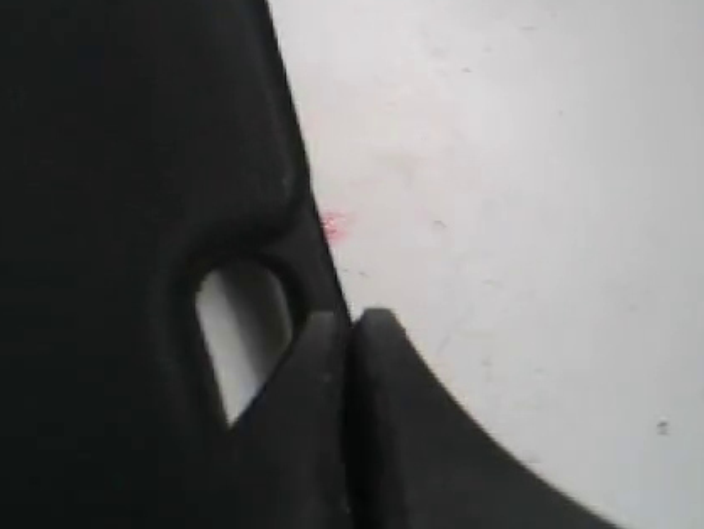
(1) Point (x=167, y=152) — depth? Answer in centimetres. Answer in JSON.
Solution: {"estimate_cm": 19.1}
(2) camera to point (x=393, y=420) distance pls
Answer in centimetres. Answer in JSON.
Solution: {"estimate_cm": 8.7}
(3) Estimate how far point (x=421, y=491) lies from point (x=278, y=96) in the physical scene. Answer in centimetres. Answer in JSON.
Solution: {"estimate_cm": 14.3}
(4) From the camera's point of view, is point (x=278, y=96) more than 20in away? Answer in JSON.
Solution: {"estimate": false}
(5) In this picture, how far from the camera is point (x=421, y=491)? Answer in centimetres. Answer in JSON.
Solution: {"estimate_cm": 7.3}
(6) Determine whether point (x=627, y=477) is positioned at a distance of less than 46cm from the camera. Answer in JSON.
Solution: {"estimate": true}
